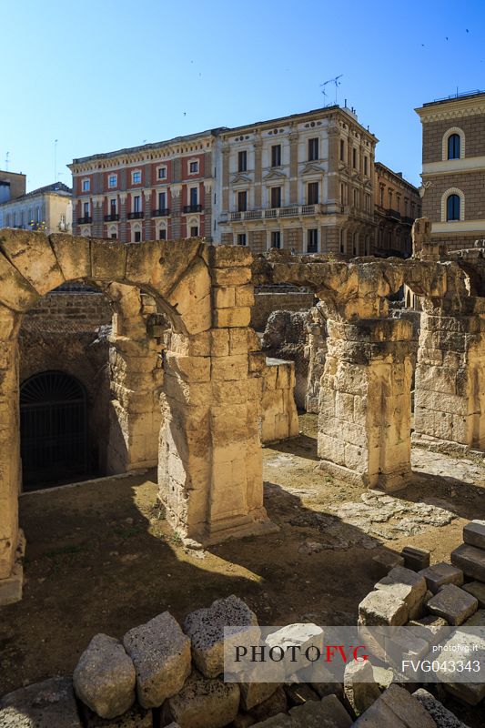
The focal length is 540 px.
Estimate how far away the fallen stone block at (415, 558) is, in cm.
600.0
